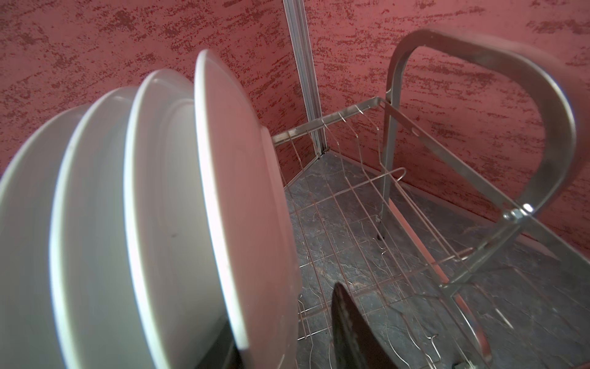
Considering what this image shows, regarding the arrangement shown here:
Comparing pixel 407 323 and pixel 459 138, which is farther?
pixel 459 138

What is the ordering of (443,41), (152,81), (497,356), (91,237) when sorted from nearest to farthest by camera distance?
(91,237) < (152,81) < (443,41) < (497,356)

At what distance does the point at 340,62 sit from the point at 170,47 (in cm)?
35.8

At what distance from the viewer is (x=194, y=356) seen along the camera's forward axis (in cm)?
6.2

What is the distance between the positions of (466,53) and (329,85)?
45.1 centimetres

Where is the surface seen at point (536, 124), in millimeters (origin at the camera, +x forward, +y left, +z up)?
(311, -367, 77)

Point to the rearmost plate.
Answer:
(243, 208)

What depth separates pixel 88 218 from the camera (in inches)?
2.65

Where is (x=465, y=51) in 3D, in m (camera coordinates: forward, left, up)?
(0.142, -0.119, 0.082)

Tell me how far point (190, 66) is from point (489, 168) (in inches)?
23.58

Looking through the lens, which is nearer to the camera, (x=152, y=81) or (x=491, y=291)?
(x=152, y=81)

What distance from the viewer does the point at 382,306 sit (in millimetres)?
400

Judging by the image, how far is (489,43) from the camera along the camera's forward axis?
0.131m

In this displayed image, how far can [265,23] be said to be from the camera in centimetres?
46.3

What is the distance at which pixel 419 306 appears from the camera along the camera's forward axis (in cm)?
38.7

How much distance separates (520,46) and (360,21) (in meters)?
0.357

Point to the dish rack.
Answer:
(555,102)

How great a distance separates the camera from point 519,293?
0.363m

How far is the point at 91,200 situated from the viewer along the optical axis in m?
0.070
